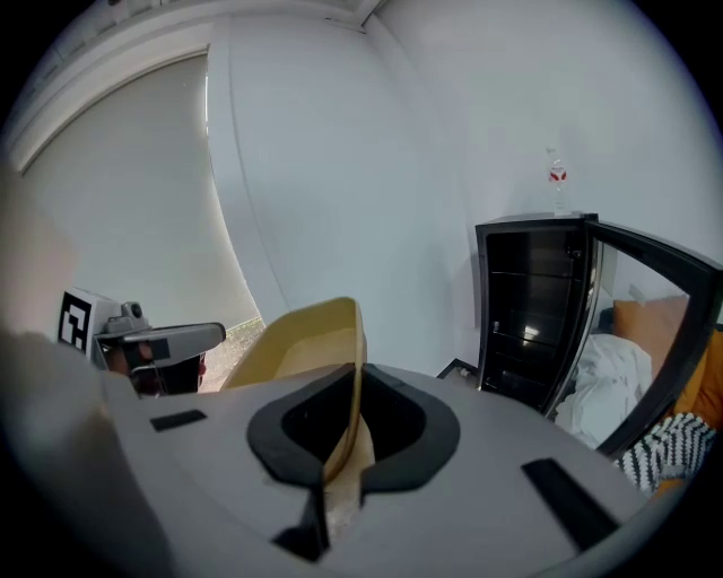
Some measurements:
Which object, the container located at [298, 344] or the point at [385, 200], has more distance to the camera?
the point at [385, 200]
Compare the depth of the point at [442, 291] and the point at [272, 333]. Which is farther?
the point at [442, 291]
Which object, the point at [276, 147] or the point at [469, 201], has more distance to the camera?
the point at [469, 201]
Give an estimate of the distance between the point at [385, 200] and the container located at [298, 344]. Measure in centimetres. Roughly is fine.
70 cm
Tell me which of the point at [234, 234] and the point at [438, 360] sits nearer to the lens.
the point at [234, 234]
